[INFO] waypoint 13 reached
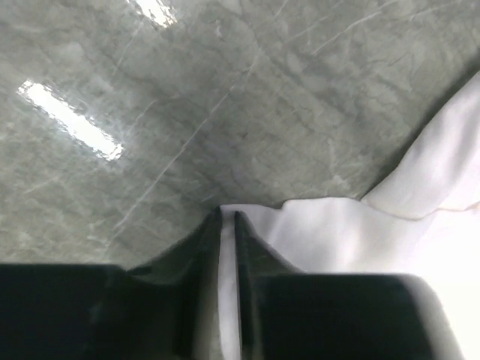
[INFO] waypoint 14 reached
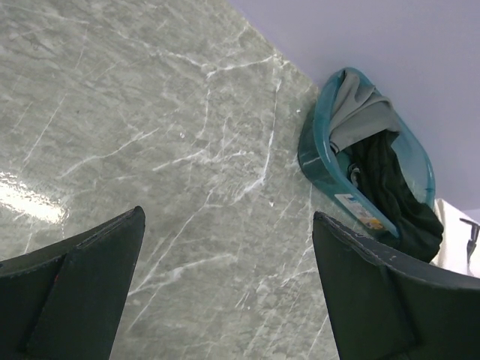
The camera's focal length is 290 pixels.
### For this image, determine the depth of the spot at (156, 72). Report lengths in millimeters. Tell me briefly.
398 millimeters, roughly.

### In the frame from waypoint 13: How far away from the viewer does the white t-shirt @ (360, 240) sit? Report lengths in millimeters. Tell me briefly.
167 millimeters or so.

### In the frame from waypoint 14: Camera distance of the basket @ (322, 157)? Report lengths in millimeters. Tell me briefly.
About 447 millimeters.

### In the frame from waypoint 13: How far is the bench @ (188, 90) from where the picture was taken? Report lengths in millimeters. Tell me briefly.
Roughly 126 millimeters.

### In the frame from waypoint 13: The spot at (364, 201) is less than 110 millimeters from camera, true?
No

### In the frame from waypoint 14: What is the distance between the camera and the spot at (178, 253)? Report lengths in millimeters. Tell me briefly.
Its depth is about 366 millimeters.

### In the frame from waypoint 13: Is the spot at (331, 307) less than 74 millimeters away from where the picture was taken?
Yes

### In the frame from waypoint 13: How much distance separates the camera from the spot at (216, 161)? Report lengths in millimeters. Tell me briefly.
141 millimeters, roughly.

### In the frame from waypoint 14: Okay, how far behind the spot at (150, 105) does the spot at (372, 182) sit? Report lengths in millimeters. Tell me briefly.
My estimate is 175 millimeters.

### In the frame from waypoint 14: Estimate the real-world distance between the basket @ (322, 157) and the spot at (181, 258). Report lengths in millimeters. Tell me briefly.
Looks like 253 millimeters.

